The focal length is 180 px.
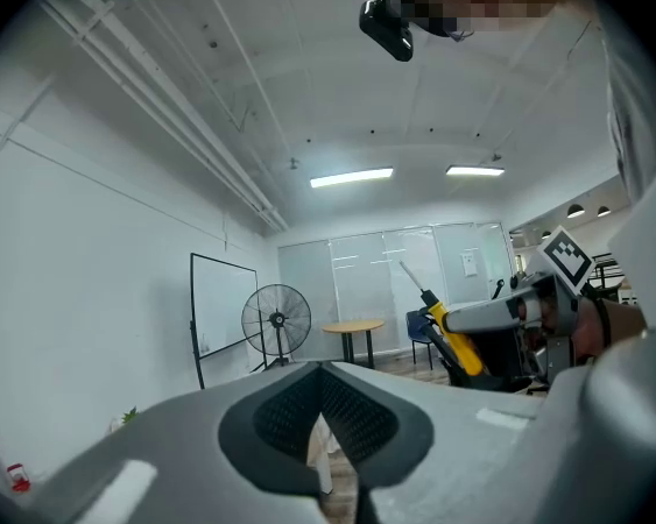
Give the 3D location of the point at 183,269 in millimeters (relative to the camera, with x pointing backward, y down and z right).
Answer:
(-1408, 54, -1407)

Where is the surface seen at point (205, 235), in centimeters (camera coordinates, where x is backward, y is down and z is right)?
(-181.7, -33.3, -144.5)

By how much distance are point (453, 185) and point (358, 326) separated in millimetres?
3588

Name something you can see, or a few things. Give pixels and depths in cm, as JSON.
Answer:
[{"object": "screwdriver", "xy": [453, 339], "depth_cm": 15.4}]

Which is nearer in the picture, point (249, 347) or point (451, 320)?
point (451, 320)

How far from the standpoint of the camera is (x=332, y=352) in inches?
117.08

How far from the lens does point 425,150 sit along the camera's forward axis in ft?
9.092

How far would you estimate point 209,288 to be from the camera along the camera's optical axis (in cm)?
138.6

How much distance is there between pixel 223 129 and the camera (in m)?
1.948

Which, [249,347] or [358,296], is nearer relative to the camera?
[249,347]

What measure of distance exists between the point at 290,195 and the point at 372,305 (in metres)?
2.821

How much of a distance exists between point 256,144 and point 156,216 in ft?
6.562

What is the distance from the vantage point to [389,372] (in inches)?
85.11

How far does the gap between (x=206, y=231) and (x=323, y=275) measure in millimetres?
2075

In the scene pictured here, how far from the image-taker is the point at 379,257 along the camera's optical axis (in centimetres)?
321.4

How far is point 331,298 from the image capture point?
3167 millimetres

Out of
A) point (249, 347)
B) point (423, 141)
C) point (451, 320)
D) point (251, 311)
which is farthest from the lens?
point (423, 141)

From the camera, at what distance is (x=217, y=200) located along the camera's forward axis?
83.60 inches
